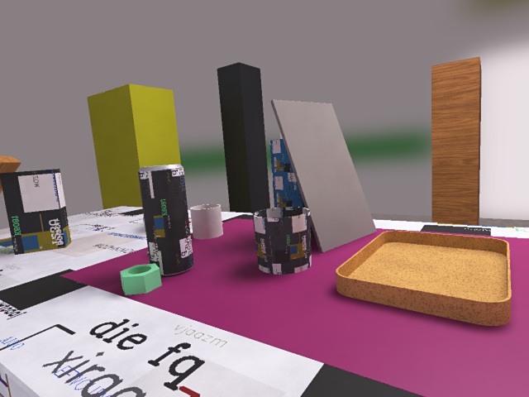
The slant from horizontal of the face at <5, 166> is 54 degrees.
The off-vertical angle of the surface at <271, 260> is 2 degrees.
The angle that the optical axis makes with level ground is 8 degrees.
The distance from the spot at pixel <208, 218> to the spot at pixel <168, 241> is 17.7 cm.
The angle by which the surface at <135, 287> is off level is 90 degrees.
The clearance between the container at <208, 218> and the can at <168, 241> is 12.3 cm.
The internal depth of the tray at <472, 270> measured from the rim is 1.7 cm.
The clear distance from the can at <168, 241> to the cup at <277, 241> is 8.1 cm.
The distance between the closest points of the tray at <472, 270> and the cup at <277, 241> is 5.0 cm.
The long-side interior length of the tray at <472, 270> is 18.5 cm.
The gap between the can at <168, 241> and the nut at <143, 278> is 0.4 cm.
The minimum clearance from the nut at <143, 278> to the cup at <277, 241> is 11.4 cm.
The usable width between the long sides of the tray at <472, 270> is 13.7 cm.
